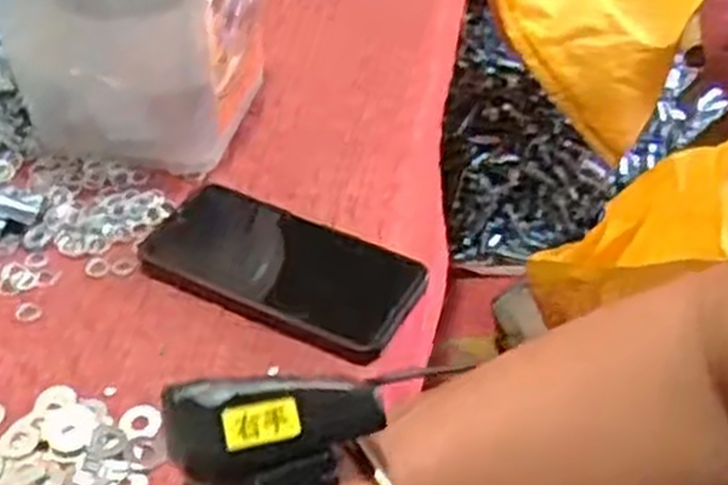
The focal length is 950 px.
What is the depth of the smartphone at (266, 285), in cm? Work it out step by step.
Edge pixels: (164, 218), (404, 320)
Actual size across the line of sight ~ 16.0 cm
Size in pixels = sqrt((404 - 164)**2 + (320 - 218)**2) = 261 px
Depth = focal length * actual size / size in pixels = 950 * 16.0 / 261 = 58.2 cm
